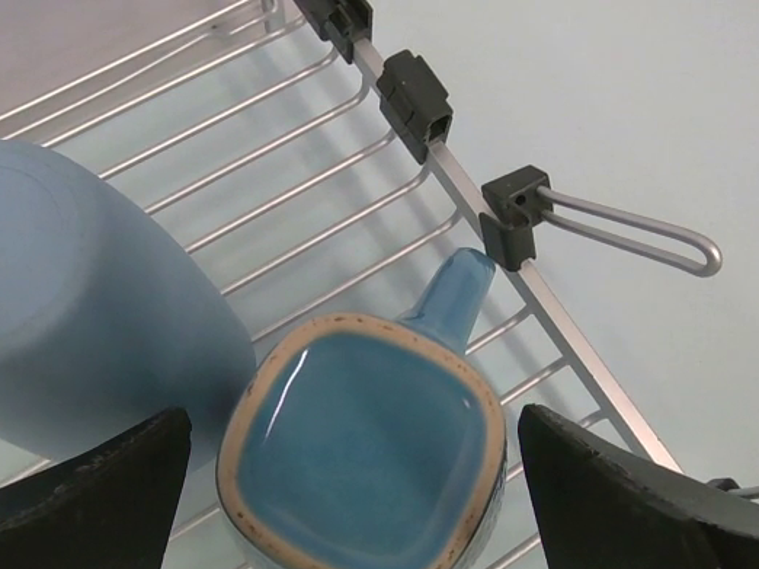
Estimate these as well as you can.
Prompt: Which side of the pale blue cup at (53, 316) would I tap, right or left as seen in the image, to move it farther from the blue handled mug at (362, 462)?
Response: right

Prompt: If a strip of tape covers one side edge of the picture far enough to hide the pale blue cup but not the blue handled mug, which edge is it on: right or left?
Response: left

